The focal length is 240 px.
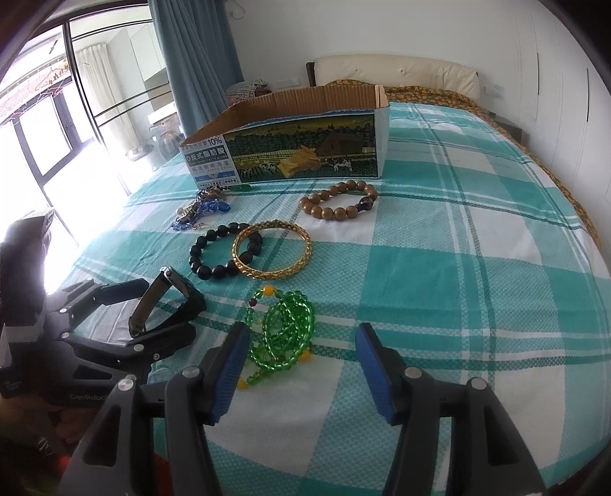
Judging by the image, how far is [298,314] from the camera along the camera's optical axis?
0.464 ft

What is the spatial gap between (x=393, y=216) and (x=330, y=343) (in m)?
0.135

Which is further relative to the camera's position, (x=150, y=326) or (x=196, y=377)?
(x=150, y=326)

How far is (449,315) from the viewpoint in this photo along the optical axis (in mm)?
131

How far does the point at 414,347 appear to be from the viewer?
0.124 metres

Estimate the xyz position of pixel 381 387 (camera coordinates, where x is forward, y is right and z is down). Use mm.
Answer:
(67, 27, 41)

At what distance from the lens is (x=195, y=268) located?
19.8 centimetres

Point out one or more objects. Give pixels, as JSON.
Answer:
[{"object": "green bead necklace", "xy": [282, 332]}]

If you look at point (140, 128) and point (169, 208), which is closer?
point (169, 208)

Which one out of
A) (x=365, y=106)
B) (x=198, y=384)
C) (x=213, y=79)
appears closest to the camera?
(x=198, y=384)

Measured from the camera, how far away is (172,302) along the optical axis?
0.615 ft

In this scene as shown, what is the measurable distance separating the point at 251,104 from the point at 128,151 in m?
2.998

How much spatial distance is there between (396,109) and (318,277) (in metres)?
0.597

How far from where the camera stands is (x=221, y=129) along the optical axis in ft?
1.231

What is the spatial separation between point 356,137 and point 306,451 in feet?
0.905

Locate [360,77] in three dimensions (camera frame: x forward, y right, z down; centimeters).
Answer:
(164.3, 56.0, -175.8)

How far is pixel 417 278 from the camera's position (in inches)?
6.19

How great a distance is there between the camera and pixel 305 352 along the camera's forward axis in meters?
0.135
